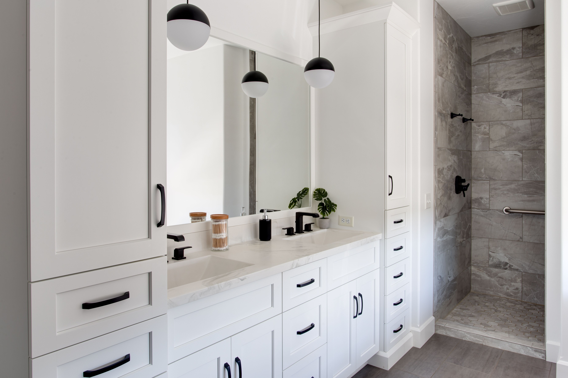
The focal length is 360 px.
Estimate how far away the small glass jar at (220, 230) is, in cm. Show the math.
Opposite edges: (219, 214), (219, 250)
Actual size ~ 19.8 cm
Apparent size = 250 - 214 = 36 px
Distance from the camera = focal length * actual size / apparent size = 360 * 19.8 / 36 = 198.0 cm
